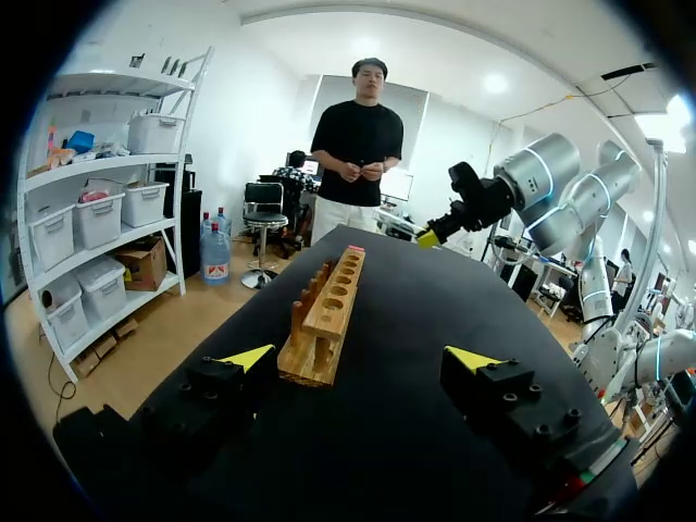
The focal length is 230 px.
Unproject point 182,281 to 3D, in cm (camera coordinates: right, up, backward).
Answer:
(-130.0, -11.4, -132.0)

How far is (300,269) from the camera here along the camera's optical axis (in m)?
0.495

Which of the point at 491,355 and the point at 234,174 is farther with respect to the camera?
the point at 234,174

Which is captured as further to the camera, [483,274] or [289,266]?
[483,274]

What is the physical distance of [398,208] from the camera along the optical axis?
2843 millimetres

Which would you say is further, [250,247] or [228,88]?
[250,247]

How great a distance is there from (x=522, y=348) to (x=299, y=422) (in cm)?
43.1

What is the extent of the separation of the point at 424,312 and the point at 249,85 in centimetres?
271.1

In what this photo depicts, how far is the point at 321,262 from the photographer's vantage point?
0.557 m

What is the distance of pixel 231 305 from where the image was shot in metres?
1.443

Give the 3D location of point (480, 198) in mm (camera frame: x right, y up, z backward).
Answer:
(195, 108, -321)

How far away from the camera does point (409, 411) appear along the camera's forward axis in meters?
0.210

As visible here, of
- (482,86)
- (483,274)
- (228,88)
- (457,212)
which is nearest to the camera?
(457,212)

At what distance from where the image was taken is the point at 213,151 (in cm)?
169.9

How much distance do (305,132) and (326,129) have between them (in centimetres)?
211.2

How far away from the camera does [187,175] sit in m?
1.362

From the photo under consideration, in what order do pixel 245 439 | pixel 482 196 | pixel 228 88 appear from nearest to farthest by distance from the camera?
pixel 245 439, pixel 482 196, pixel 228 88

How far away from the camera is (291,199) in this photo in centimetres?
219.8

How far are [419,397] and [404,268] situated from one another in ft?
1.467

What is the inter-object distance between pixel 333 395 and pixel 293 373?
49 mm

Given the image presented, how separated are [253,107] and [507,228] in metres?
3.271

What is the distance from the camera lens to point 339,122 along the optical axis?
3.288ft

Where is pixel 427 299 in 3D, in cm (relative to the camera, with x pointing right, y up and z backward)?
(15.3, -7.5, -48.8)
